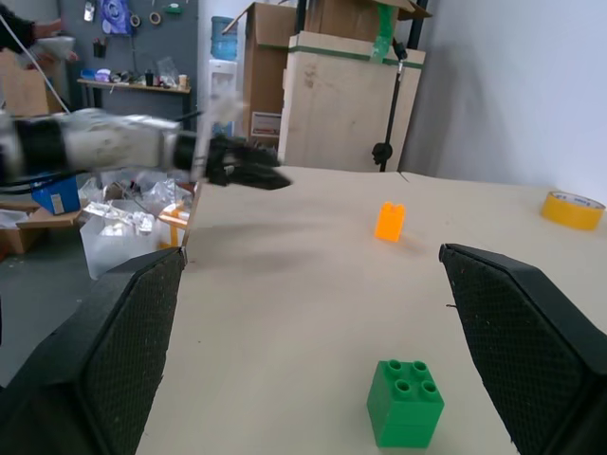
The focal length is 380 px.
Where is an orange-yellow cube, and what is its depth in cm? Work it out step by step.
Location: (391, 221)
Edge pixels: (386, 241), (394, 204)
Span in the image = √((394 − 386)² + (241 − 204)²) = 38 px
Physical span ≈ 5.2 cm
Depth = focal length × physical span / span in the image = 380 × 5.2 / 38 = 52.0 cm
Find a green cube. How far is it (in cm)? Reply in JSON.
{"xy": [407, 402], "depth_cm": 20.5}
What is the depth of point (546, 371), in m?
0.063
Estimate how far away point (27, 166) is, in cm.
35.0
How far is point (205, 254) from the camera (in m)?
0.415
